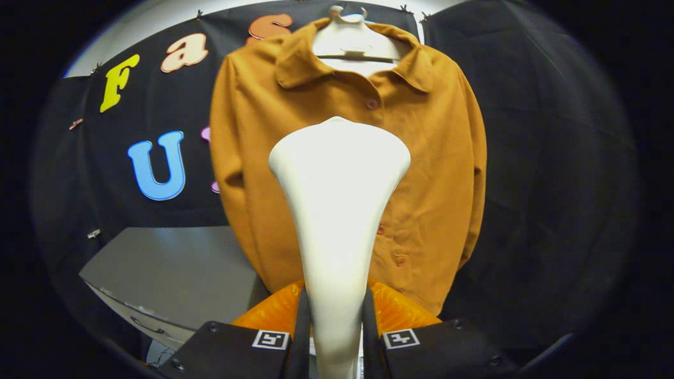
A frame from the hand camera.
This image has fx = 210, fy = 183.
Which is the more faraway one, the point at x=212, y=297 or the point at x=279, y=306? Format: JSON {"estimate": "point at x=212, y=297"}
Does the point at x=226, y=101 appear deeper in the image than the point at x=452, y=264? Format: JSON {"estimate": false}
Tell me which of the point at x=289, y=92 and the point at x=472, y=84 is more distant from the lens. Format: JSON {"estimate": "point at x=472, y=84"}
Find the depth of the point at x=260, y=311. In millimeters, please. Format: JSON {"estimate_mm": 89}
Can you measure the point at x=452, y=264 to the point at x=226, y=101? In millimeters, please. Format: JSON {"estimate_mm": 504}
